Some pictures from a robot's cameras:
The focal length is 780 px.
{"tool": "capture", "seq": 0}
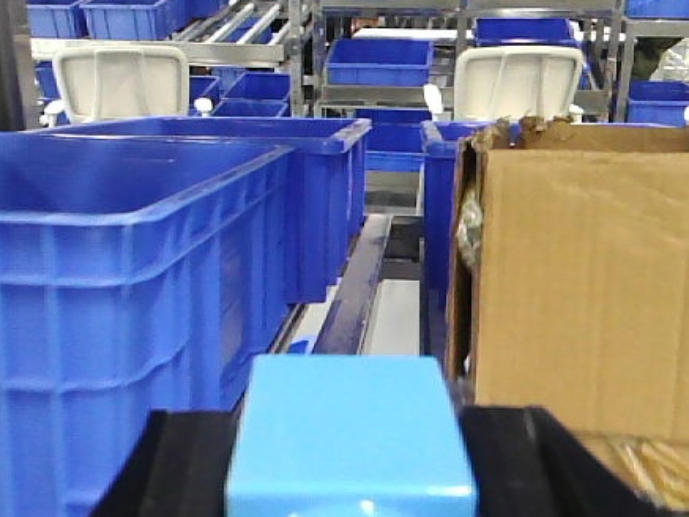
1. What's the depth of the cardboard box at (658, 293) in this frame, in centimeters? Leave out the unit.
39.3
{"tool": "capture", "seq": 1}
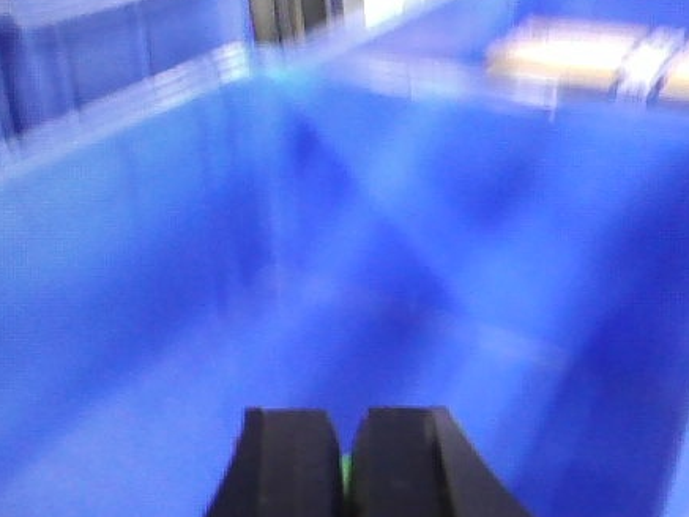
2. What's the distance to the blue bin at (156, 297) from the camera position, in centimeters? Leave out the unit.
45.9
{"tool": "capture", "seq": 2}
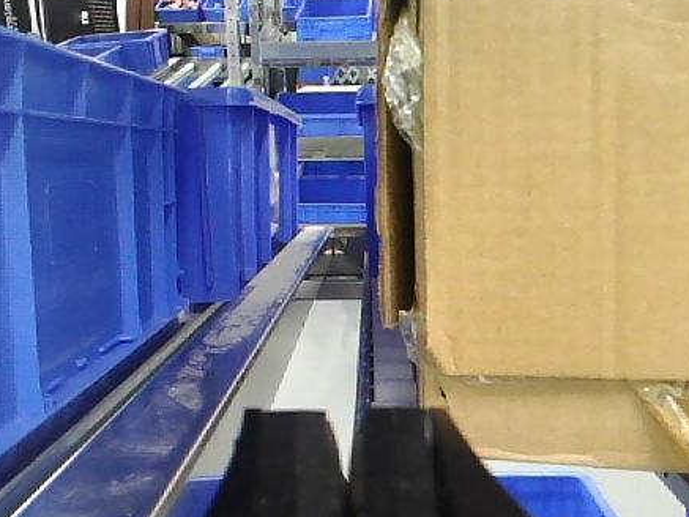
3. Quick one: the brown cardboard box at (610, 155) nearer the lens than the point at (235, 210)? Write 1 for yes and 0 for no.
1
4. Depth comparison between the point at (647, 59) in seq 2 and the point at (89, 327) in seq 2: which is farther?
point at (89, 327) in seq 2
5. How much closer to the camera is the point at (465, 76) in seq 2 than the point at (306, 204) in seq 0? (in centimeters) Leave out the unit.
47.1
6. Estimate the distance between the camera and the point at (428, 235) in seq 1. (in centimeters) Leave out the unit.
49.7
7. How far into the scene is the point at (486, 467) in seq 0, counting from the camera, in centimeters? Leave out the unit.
9.6
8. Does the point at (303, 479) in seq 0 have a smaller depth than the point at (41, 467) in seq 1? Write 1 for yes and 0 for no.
1
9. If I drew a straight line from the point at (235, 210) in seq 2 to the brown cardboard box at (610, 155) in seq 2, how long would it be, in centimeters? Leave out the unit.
39.6
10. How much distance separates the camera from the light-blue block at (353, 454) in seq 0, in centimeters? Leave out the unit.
9.2
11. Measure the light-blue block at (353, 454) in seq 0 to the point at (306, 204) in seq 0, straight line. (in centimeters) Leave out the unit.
66.0
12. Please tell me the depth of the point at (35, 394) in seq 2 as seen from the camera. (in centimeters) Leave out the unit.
32.6
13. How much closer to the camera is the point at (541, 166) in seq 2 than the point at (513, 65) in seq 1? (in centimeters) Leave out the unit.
49.2
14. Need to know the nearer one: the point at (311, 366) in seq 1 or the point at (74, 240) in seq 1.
point at (74, 240) in seq 1
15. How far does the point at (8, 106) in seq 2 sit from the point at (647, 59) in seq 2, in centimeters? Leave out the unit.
23.7
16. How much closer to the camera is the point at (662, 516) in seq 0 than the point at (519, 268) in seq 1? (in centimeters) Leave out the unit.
38.8
